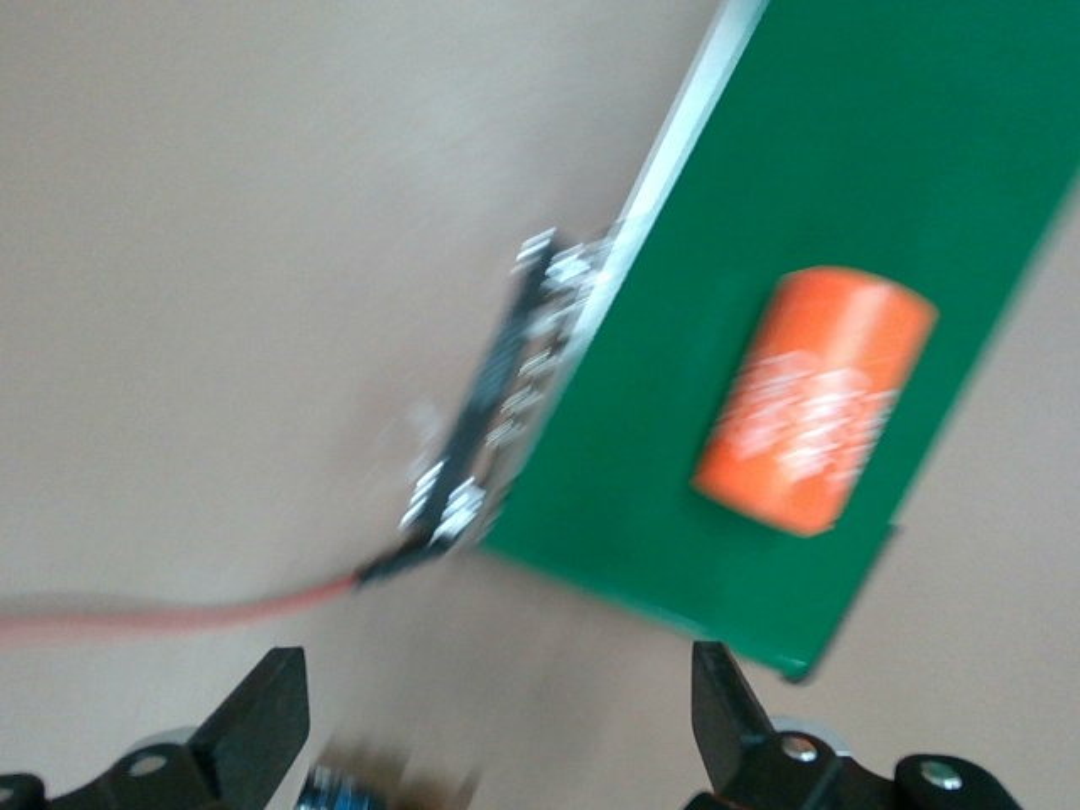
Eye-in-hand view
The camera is 11.7 inches above the work surface.
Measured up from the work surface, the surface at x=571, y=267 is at 1.4 inches.
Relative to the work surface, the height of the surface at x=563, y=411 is 2.6 inches.
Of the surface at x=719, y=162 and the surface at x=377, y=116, the surface at x=377, y=116 is lower.
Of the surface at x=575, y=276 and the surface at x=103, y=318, the surface at x=103, y=318 is lower.
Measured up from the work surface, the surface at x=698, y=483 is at 2.7 inches.
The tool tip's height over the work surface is 5.7 inches.
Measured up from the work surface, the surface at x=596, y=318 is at 2.6 inches.
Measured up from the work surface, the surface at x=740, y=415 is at 3.0 inches.
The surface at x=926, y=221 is 2.7 inches above the work surface.
